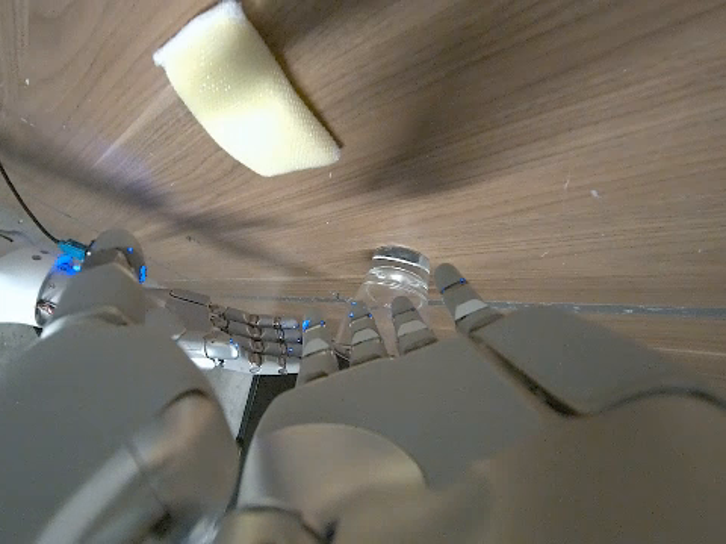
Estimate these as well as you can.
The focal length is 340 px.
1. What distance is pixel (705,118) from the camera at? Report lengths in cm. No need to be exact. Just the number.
17
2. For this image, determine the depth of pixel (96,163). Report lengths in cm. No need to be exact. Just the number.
34
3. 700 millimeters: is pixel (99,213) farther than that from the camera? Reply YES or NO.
NO
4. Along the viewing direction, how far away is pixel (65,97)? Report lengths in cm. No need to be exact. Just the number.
25
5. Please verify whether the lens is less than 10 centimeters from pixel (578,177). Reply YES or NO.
NO
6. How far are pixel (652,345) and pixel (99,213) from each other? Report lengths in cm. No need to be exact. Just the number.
75
